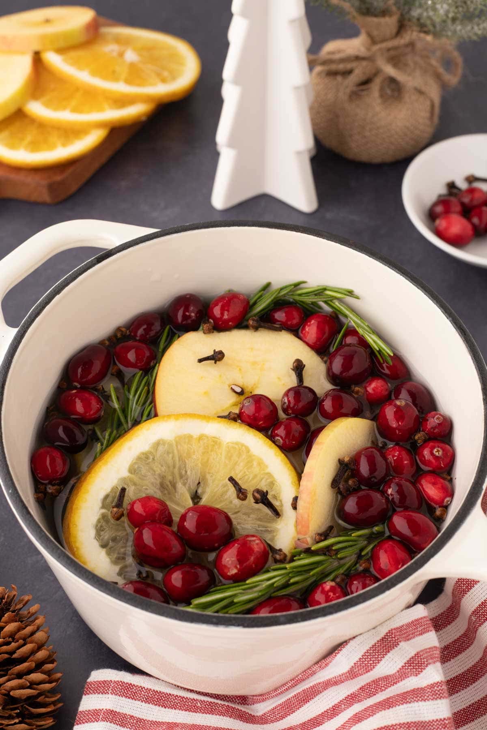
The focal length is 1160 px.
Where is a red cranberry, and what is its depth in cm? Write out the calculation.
Pixel: (204, 528)
Edges: (177, 522), (231, 533)
Span in the image = √((231 - 177)² + (533 - 522)²) = 55 px
True span ≈ 1.7 cm
Distance from the camera = focal length × true span / span in the image = 1160 × 1.7 / 55 = 35.9 cm
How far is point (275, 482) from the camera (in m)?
0.375
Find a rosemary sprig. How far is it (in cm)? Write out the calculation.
Pixel: (293, 573)
Edges: (192, 609), (383, 535)
Span in the image = √((383 - 192)² + (609 - 535)²) = 205 px
True span ≈ 6.3 cm
Distance from the camera = focal length × true span / span in the image = 1160 × 6.3 / 205 = 35.6 cm
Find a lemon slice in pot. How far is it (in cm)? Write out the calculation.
Pixel: (181, 484)
Edges: (67, 510), (288, 462)
Span in the image = √((288 - 67)² + (510 - 462)²) = 226 px
True span ≈ 7.3 cm
Distance from the camera = focal length × true span / span in the image = 1160 × 7.3 / 226 = 37.5 cm
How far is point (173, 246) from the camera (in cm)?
40.9
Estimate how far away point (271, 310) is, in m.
0.432
